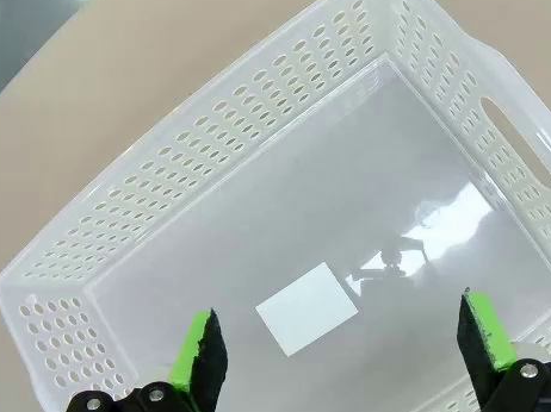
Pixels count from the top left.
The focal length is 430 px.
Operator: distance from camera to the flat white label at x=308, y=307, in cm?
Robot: roughly 24.1 cm
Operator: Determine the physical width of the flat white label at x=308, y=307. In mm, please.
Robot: roughly 35 mm
